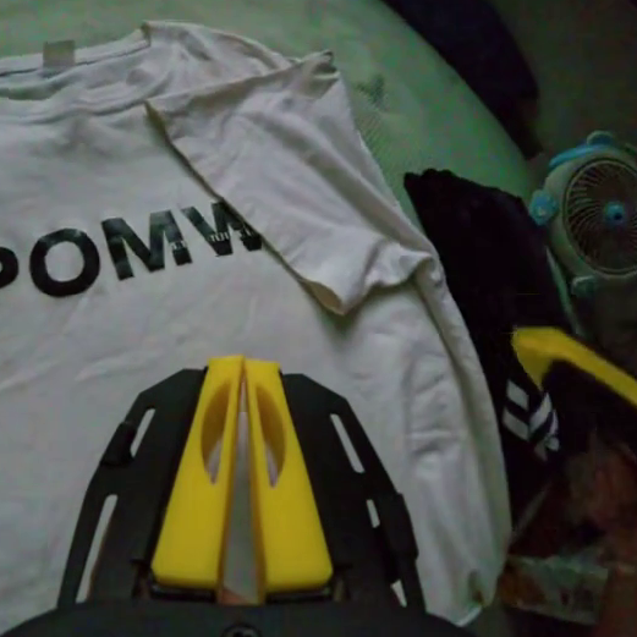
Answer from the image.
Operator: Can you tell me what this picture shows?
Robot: A yellow and black gripper is held over a white t-shirt with black lettering, laid on a green surface beside a dark cloth item and a small fan.
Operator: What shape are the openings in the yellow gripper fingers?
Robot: Roughly half-oval
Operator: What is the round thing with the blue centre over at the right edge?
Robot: It is a small fan.
Operator: Which of the surface at 350,382 and the surface at 116,391 is at the front, depth-wise?
Robot: The surface at 116,391
Operator: Can you estimate how far the surface at 116,391 is from the white t-shirt at 144,361?
Robot: About 0.030 metres
Operator: is the white t-shirt at 144,361 further away than 0.44 metres from cam
Robot: Nope
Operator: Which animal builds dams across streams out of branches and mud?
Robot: The beaver
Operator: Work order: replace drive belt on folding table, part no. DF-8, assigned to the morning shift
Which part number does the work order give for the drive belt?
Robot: DF-8
